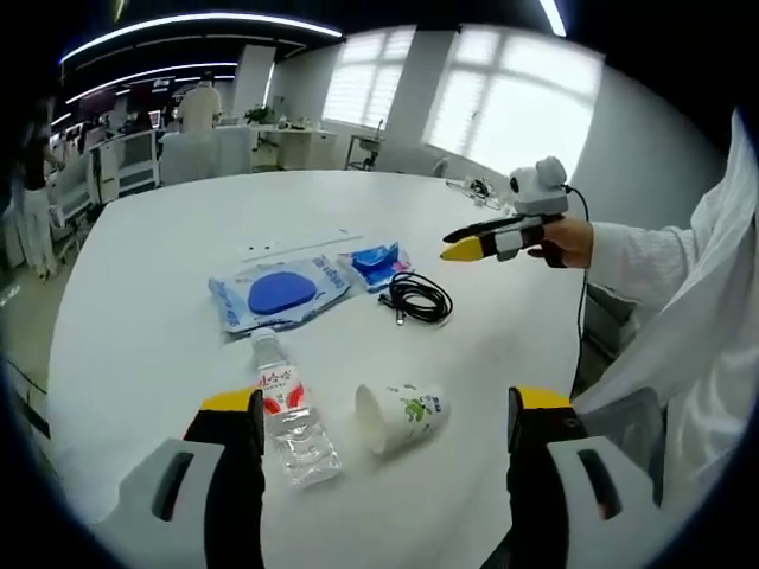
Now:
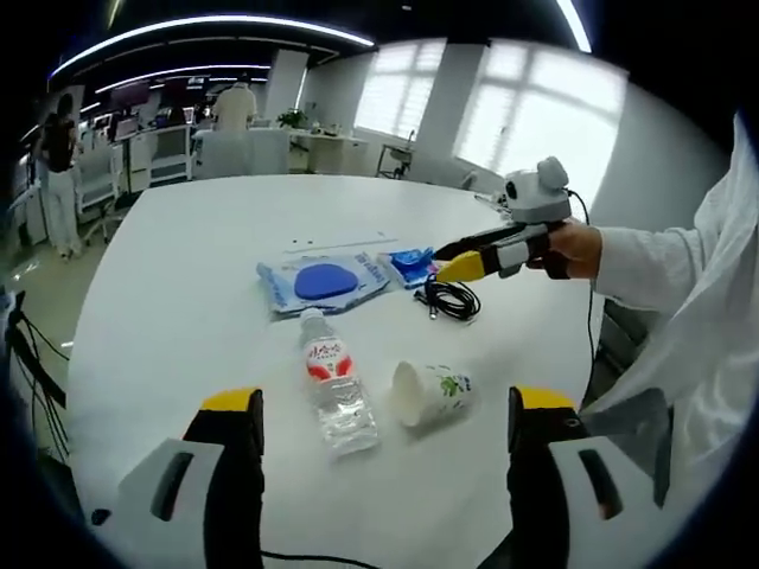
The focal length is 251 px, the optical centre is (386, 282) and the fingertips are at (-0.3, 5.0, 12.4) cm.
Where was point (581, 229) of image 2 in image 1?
[575, 223]
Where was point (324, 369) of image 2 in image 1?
[273, 401]
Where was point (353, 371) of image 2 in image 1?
[305, 400]
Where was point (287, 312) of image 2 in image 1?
[239, 332]
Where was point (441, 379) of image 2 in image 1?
[406, 404]
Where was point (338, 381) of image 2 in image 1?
[289, 413]
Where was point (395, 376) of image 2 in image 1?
[357, 398]
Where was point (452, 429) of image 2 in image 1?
[422, 452]
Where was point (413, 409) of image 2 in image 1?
[377, 436]
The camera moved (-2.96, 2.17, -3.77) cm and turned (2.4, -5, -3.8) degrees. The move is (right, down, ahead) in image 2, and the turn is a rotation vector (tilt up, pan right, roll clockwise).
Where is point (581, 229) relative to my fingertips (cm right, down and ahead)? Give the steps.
Same point in image 1: (575, 223)
Lens distortion: too large to triangulate
Depth ≈ 21.6 cm
Right of the camera ≈ 22.2 cm
Down from the camera ≈ -6.0 cm
From the fingertips = (right, down, depth) − fingertips = (22.2, -6.0, 21.6) − (-0.3, 5.0, 12.4) = (22.5, -11.0, 9.2) cm
If I closed now, would that point be between the fingertips? no
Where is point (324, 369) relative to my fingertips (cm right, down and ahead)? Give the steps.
Same point in image 1: (273, 401)
Lens distortion: too large to triangulate
Depth ≈ 22.8 cm
Right of the camera ≈ -6.0 cm
Down from the camera ≈ 8.4 cm
From the fingertips = (right, down, depth) − fingertips = (-6.0, 8.4, 22.8) − (-0.3, 5.0, 12.4) = (-5.7, 3.4, 10.4) cm
If I closed now, would that point be between the fingertips? no
